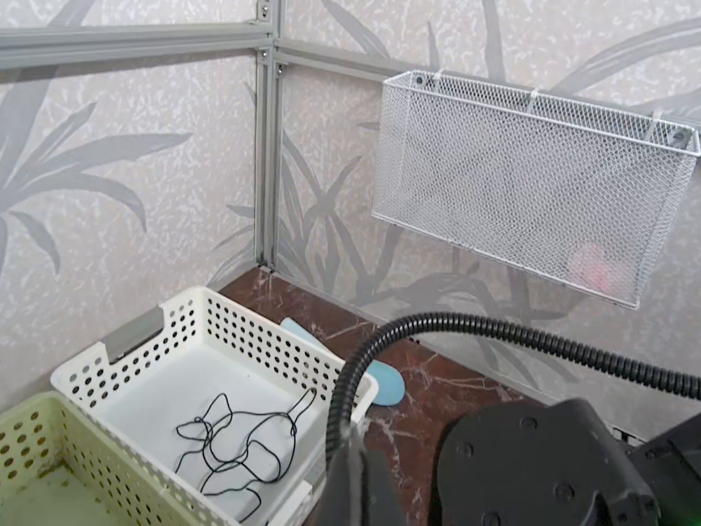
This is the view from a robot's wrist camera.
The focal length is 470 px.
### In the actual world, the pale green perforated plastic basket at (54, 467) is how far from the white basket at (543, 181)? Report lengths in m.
0.604 m

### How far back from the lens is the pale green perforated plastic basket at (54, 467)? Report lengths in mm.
493 mm

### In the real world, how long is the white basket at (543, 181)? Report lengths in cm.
33.7 cm

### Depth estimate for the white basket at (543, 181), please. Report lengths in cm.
54.1 cm

